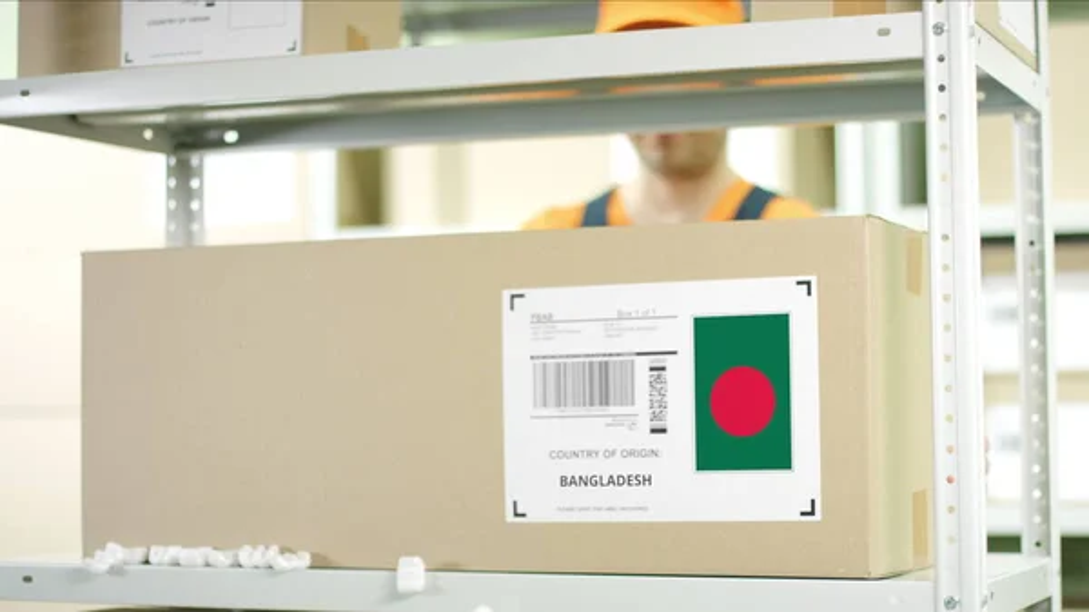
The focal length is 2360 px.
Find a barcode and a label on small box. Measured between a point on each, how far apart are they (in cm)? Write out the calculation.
Barcode: pixel (585, 384), depth: about 160.7 cm
Label on small box: pixel (663, 402), depth: about 158.6 cm
Gap in the image plane: about 5.3 cm
Depth gap = 160.7 - 158.6 = 2.1 cm
Total distance = sqrt(gap in the image plane^2 + depth gap^2) = sqrt(5.3^2 + 2.1^2) = 5.7 cm
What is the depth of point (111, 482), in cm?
172.3
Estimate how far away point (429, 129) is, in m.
1.99
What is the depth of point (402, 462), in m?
1.65
